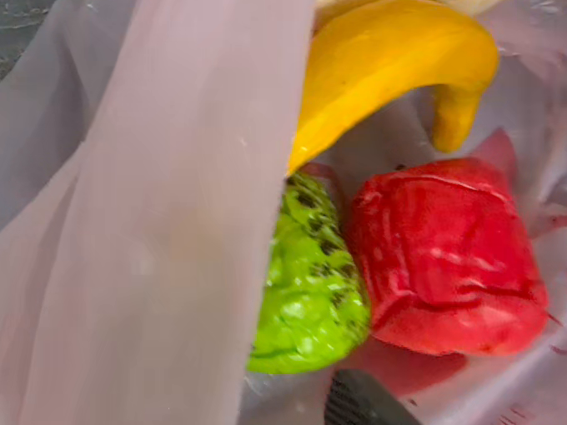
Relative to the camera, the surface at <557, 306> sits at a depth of two hundred sixty-five millimetres.
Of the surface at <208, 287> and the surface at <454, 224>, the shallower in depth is the surface at <208, 287>.
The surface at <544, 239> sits two hundred eighty-two millimetres from the camera.
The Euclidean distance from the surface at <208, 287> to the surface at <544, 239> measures one hundred ninety-two millimetres.
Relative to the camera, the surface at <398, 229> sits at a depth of two hundred thirty-two millimetres.
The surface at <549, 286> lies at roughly two hundred sixty-eight millimetres from the camera.
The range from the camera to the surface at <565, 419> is two hundred forty-eight millimetres.
